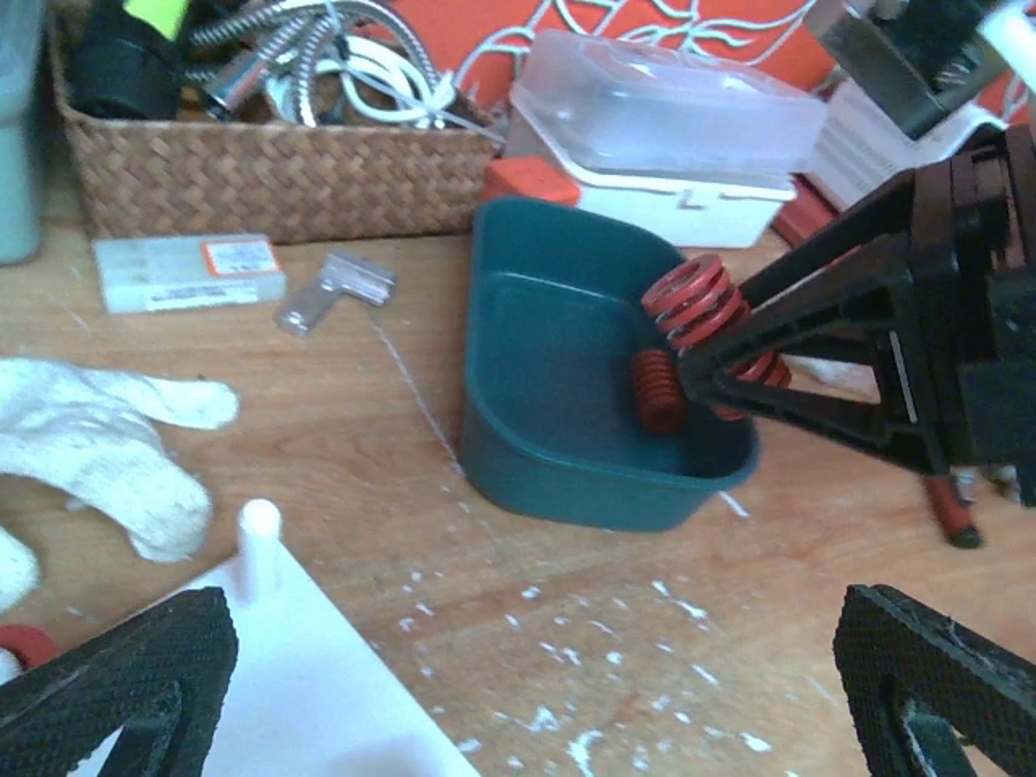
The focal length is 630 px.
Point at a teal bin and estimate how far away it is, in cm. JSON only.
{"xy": [624, 476], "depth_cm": 29.2}
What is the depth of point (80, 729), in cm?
6.5
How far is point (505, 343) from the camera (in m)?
0.430
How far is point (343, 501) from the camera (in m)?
0.314
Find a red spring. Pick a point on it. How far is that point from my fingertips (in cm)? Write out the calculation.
Where the fingertips would meet: pixel (533, 618), depth ≈ 9.5 cm
Red spring: pixel (656, 381), depth ≈ 40.9 cm
Forward = object depth - fingertip depth = 40.9 - 9.5 = 31.4 cm
Right of the fingertips ≈ 8.2 cm
Down from the fingertips ≈ -4.3 cm
Distance = sqrt(forward^2 + right^2 + down^2) = sqrt(31.4^2 + 8.2^2 + (-4.3)^2) = 32.7 cm
